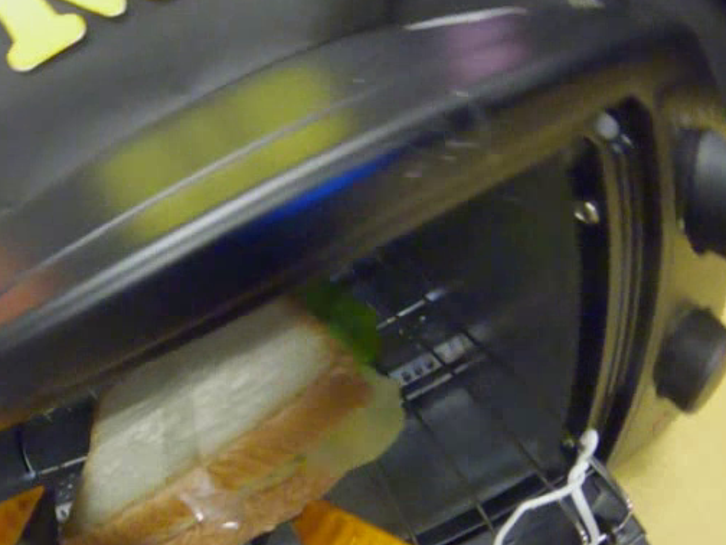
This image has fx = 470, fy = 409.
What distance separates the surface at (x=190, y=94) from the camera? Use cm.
about 50.2 cm

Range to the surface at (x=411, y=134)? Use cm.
about 8.3 cm

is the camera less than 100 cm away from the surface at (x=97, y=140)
yes

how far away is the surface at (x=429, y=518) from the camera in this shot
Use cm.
about 20.0 cm

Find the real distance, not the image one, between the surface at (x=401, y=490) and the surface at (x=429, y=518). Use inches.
about 0.9 in

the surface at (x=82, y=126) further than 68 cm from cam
no

